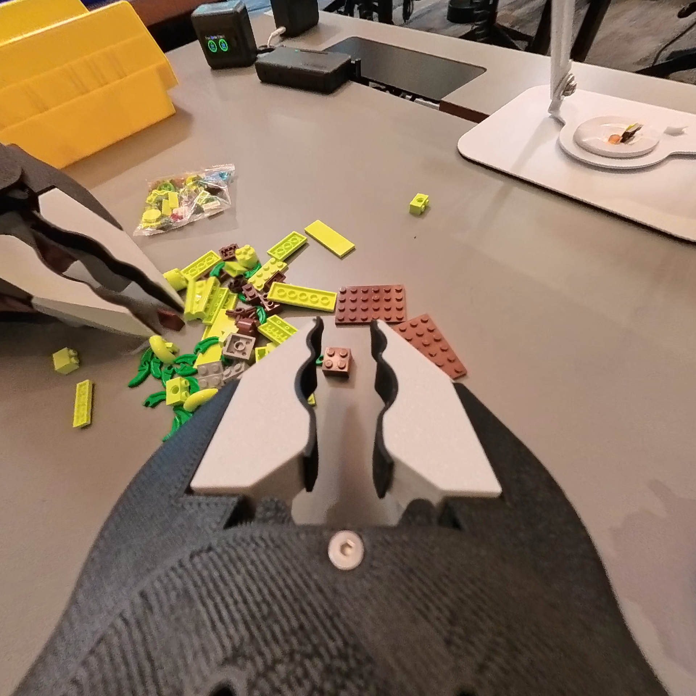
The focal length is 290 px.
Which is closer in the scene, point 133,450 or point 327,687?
point 327,687

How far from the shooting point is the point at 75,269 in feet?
0.858

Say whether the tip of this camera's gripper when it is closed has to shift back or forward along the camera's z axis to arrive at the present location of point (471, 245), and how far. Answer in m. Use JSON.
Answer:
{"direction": "forward", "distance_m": 0.073}

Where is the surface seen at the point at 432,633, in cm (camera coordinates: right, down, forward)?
(1.2, 4.0, 4.1)

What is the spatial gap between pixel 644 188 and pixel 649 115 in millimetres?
114

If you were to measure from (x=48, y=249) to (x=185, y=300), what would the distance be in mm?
91

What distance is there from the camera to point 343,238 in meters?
0.240

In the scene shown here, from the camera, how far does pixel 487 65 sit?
0.372 metres

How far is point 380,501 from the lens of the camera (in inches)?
5.80

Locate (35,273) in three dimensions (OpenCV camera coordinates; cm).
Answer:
(-18.1, -4.3, 16.9)

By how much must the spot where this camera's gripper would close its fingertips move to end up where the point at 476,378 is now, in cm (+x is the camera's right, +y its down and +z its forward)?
(7.6, 3.3, 2.1)

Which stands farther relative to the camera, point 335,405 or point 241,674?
point 335,405

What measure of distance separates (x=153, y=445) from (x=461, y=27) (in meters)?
3.363

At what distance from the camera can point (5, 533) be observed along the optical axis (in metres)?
0.159

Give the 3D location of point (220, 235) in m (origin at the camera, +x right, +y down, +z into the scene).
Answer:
(-0.116, -0.102, 0.264)

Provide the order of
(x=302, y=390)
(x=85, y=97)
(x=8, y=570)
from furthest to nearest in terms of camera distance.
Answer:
(x=85, y=97) > (x=8, y=570) > (x=302, y=390)

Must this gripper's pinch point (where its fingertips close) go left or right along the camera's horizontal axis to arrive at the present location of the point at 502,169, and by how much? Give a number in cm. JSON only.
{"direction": "right", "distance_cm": 13.8}

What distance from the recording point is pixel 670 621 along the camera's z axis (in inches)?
4.55

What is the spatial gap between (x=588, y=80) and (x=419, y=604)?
0.510 meters

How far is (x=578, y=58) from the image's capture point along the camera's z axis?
1.312 meters

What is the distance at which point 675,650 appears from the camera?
4.39 inches

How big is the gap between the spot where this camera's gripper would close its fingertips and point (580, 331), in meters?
0.146

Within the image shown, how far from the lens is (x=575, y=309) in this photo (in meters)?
0.189

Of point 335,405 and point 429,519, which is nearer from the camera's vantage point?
point 429,519

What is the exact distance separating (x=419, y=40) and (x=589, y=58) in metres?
2.264

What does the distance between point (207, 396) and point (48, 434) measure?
0.357ft

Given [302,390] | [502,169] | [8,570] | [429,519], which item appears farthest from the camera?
[502,169]
